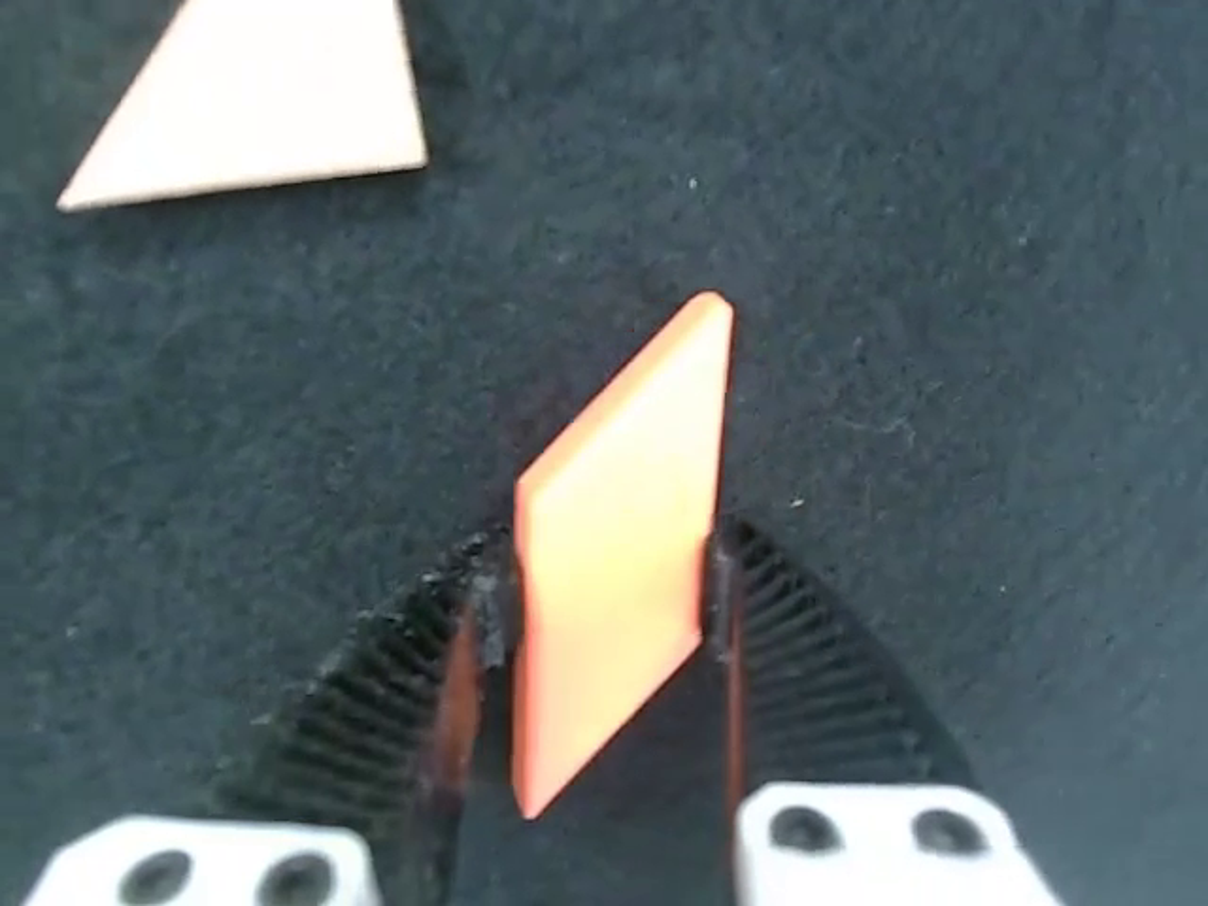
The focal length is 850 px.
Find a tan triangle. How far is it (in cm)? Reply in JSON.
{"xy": [265, 104], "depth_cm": 8.4}
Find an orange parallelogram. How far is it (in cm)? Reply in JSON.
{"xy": [623, 531], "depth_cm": 11.4}
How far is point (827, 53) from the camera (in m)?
0.10
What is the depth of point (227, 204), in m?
0.09
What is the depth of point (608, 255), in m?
0.11
